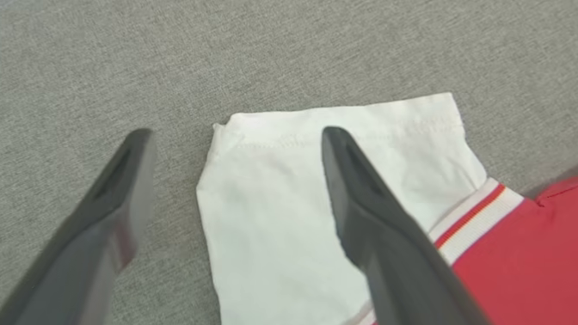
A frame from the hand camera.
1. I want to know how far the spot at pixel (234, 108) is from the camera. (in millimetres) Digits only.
209
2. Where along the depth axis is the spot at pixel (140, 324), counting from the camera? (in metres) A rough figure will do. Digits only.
0.19
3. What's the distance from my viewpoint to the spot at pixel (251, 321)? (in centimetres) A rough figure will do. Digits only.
20
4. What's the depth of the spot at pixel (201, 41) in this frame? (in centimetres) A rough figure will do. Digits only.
21
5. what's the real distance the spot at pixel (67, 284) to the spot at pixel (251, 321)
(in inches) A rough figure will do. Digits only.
6
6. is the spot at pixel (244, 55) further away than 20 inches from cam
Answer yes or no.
no
